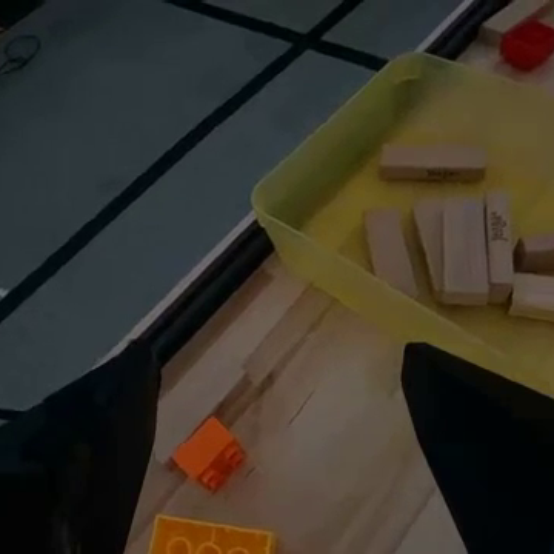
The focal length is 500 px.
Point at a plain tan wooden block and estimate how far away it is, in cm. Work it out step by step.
Pixel: (465, 248)
Endpoints: (443, 250), (485, 250)
Apparent span = 485 - 443 = 42 px
True span ≈ 2.5 cm
Distance from the camera = focal length * true span / apparent span = 500 * 2.5 / 42 = 29.8 cm
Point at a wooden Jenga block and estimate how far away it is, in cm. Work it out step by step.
Pixel: (442, 162)
Endpoints: (380, 163), (485, 163)
Apparent span = 485 - 380 = 105 px
True span ≈ 7.5 cm
Distance from the camera = focal length * true span / apparent span = 500 * 7.5 / 105 = 35.7 cm
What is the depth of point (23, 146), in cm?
201.4
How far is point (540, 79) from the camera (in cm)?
42.2
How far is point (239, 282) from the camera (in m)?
0.37
